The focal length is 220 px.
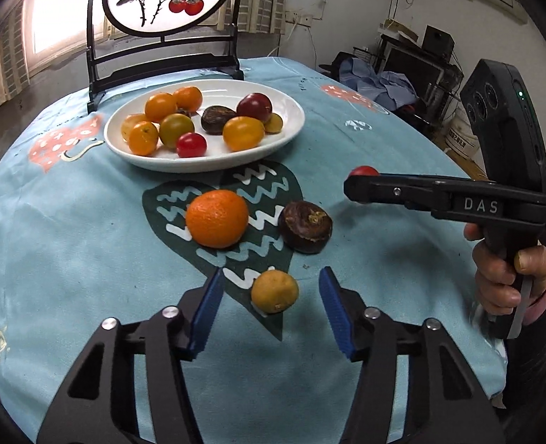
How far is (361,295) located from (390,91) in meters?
1.160

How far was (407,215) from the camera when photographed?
0.205m

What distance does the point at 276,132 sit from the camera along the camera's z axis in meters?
0.252

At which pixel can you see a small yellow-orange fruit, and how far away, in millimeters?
(275, 290), 119 millimeters

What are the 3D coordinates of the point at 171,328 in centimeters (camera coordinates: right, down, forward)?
(-3.7, 3.9, 6.7)

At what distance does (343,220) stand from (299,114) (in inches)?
5.93

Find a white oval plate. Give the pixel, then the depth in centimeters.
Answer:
[221, 90], 31.3 centimeters

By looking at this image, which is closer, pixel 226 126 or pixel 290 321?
pixel 290 321

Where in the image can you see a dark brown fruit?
(305, 226)

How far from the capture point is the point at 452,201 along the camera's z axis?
78mm

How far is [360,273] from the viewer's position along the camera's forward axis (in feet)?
0.519

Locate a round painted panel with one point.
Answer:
[158, 10]

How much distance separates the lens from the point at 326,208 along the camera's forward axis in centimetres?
19.8

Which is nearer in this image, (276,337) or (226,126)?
(276,337)

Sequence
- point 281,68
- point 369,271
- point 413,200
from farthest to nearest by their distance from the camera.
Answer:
point 281,68, point 369,271, point 413,200

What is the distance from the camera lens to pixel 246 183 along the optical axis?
0.202m

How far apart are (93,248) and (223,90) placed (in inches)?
12.23

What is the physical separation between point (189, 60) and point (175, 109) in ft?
1.054

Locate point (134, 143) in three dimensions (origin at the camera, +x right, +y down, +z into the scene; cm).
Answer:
(-13.6, -7.6, 17.3)

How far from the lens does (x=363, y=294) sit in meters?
0.146

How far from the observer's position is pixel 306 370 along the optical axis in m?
0.109
